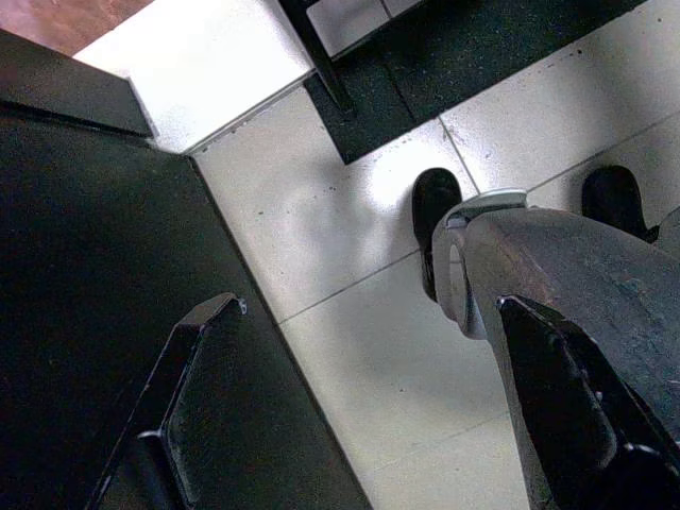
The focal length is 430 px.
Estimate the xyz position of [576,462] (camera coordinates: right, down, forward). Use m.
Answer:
(0.040, 0.036, 0.075)

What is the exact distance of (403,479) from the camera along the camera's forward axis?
0.720m

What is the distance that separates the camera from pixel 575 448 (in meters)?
0.075

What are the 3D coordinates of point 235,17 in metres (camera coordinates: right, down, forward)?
(-0.149, -0.324, 0.591)

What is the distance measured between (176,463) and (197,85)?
0.631 m

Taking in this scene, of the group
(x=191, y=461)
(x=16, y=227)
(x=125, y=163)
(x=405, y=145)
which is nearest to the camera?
(x=191, y=461)

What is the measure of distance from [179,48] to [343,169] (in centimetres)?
28.7

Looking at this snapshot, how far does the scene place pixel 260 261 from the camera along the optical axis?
0.682 m

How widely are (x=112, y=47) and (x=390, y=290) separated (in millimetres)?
541

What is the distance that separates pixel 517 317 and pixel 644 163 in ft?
2.083

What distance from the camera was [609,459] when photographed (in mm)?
68

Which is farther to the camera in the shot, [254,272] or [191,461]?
[254,272]

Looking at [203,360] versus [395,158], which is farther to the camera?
[395,158]

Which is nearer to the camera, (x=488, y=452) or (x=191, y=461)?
(x=191, y=461)

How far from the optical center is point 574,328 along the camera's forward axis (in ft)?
0.284

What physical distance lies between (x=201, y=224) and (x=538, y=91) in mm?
495

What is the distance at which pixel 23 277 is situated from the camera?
31.4 centimetres

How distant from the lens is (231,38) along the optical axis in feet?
1.954

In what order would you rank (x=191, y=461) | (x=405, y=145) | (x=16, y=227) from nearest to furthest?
(x=191, y=461) < (x=16, y=227) < (x=405, y=145)

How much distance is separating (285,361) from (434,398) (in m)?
0.243

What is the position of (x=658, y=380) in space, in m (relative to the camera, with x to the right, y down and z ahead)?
(0.078, 0.031, 0.108)

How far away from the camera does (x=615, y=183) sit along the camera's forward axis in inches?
22.97

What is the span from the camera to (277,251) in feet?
2.215
